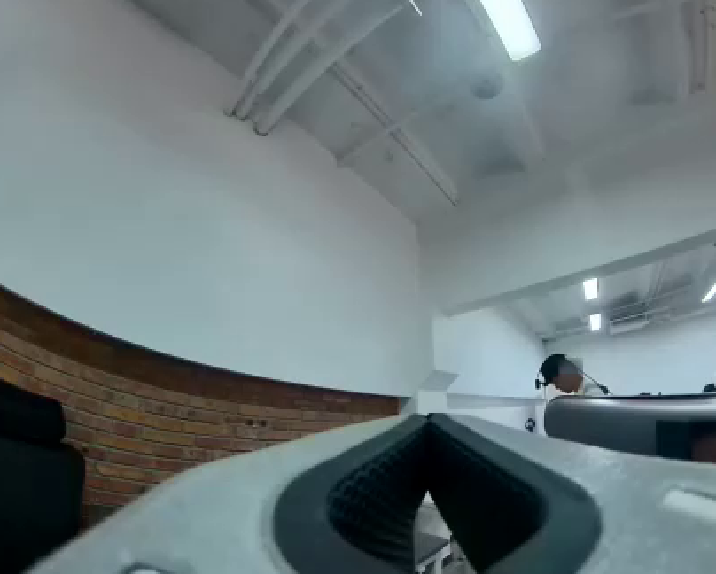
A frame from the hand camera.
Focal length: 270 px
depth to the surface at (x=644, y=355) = 3.78 metres
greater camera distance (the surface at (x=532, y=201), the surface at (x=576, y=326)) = the surface at (x=576, y=326)
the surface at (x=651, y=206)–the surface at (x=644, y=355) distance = 5.64 metres
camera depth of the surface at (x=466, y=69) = 1.42 metres
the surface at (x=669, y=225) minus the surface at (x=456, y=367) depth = -1.13 metres
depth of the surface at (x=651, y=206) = 1.10 metres
